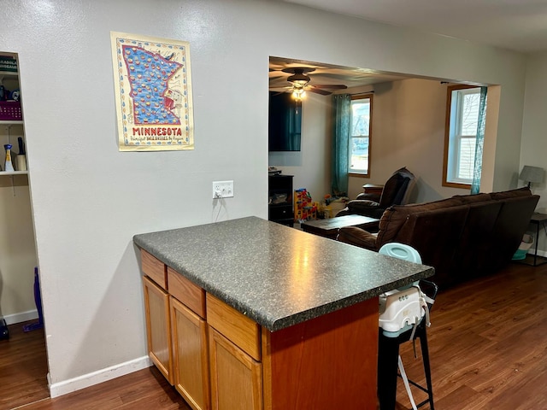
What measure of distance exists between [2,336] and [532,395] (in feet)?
11.5

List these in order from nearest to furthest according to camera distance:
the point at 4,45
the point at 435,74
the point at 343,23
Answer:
1. the point at 4,45
2. the point at 343,23
3. the point at 435,74

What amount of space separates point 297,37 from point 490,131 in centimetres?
301

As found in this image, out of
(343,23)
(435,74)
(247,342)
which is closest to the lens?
(247,342)

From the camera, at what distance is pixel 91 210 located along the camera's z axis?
2.30m

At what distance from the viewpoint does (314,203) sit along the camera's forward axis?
736 cm

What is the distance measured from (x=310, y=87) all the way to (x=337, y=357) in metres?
4.43

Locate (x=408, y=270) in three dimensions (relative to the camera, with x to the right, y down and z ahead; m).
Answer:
(0.59, 0.28, 1.75)

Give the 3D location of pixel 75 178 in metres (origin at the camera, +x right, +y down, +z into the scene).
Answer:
(-1.09, -0.15, 2.23)

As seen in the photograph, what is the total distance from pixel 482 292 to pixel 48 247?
11.8 feet

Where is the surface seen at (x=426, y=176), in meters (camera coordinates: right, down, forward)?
(2.35, -0.44, 6.21)

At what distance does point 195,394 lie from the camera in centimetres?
196

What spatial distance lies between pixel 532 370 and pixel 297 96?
3.89 meters

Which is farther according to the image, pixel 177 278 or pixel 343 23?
pixel 343 23

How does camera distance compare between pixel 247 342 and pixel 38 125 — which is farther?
pixel 38 125

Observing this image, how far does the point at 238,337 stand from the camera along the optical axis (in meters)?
1.53

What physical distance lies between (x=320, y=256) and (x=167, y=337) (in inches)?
38.6

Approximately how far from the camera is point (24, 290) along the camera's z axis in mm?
3232

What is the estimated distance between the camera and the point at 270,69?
545cm

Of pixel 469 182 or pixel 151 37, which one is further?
pixel 469 182

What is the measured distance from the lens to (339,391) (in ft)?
5.33

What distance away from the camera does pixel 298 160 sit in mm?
7430

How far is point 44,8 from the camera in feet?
6.68
